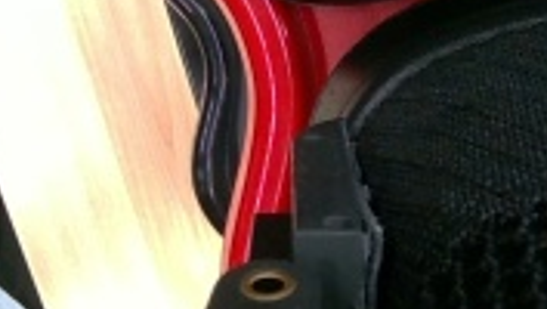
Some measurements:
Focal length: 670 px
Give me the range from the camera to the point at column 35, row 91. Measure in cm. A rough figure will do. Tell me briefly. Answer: It's about 48 centimeters away.
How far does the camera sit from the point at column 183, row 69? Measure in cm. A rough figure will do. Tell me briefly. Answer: 49 centimeters from the camera.
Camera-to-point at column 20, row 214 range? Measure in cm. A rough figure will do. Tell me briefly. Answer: 49 centimeters.
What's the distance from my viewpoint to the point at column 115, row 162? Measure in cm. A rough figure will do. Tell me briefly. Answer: 49 centimeters from the camera.
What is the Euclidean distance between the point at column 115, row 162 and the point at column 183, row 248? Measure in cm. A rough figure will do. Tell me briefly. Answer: About 8 centimeters apart.
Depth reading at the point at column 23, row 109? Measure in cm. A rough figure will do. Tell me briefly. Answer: The point at column 23, row 109 sits about 48 centimeters away.
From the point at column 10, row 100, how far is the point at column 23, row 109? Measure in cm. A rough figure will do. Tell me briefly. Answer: 1 centimeter
